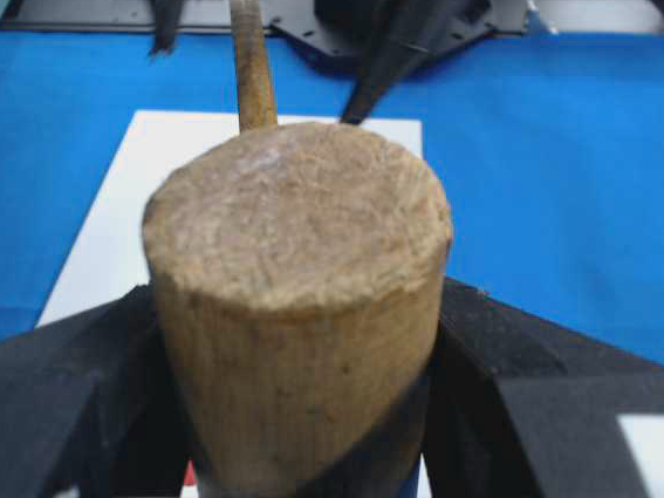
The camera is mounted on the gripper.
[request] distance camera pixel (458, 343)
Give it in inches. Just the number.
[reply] 4.4
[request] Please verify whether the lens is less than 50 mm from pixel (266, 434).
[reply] no
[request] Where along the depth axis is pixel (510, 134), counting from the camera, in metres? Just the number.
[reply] 0.573
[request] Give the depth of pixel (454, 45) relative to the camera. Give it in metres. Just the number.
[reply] 0.643
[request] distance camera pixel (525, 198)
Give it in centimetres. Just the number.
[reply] 51.8
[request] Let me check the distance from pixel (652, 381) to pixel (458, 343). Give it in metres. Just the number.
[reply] 0.028
